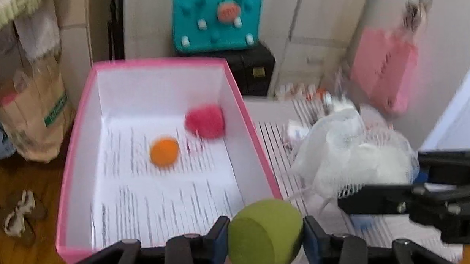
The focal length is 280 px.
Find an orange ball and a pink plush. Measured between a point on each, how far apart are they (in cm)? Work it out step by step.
Orange ball: at (165, 148), depth ≈ 37.3 cm
Pink plush: at (205, 120), depth ≈ 42.9 cm
Gap in the image plane ≈ 6.2 cm
Depth gap = 42.9 - 37.3 = 5.6 cm
Straight-line distance = √(gap in the image plane² + depth gap²) = √(6.2² + 5.6²) = 8.4 cm
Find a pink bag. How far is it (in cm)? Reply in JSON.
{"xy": [385, 62], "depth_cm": 101.8}
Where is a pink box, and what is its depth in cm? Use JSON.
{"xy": [114, 195], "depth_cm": 33.3}
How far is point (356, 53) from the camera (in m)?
1.147
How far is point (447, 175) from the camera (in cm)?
18.5
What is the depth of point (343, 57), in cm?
136.8
